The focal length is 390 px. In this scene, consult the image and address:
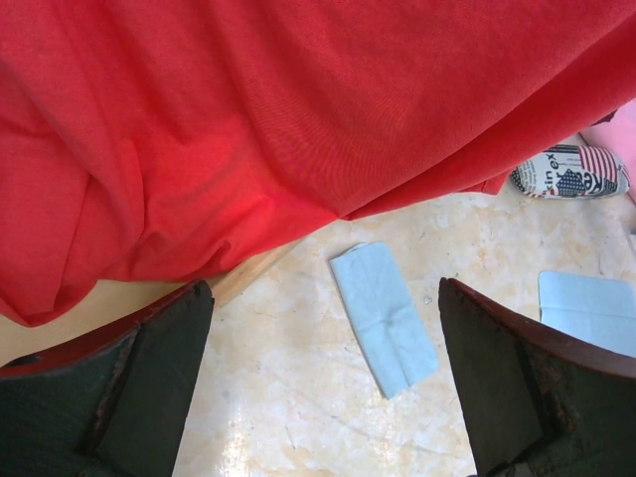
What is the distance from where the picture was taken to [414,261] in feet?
1.279

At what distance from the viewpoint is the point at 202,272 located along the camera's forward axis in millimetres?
302

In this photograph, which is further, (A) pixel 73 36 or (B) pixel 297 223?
(B) pixel 297 223

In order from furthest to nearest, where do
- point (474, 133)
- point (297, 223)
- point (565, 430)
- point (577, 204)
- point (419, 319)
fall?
point (577, 204), point (419, 319), point (297, 223), point (474, 133), point (565, 430)

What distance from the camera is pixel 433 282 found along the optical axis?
15.36 inches

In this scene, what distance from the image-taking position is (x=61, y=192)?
0.759 feet

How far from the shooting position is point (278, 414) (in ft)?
1.065

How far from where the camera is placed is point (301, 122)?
0.778 ft

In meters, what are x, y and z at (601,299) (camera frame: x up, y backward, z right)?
(-0.070, -0.442, 0.321)

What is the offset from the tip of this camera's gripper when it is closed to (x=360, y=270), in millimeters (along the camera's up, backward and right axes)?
(-11, -222, 34)

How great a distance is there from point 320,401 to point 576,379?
11.68 inches

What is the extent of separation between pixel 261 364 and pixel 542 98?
27.6 centimetres

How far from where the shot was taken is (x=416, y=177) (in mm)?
244

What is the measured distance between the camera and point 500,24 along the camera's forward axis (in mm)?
156

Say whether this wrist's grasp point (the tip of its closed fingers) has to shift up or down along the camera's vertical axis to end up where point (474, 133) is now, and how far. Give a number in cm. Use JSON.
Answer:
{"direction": "up", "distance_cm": 7.4}

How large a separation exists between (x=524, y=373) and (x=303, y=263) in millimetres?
281

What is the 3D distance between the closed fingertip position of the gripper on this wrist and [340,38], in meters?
0.118

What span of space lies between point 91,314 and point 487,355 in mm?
300

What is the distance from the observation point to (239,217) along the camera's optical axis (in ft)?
0.975

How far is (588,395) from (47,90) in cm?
23.5

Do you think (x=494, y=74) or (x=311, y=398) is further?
(x=311, y=398)

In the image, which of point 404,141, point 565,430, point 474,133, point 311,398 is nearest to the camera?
point 565,430

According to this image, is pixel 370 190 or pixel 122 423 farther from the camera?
pixel 370 190

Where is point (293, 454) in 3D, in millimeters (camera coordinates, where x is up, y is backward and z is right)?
(-179, -321, -25)

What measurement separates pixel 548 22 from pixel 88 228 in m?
0.265

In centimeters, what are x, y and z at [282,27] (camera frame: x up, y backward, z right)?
(10.0, -18.1, -1.9)

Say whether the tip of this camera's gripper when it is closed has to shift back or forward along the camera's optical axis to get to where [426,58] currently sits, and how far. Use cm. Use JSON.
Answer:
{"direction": "forward", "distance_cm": 3.0}
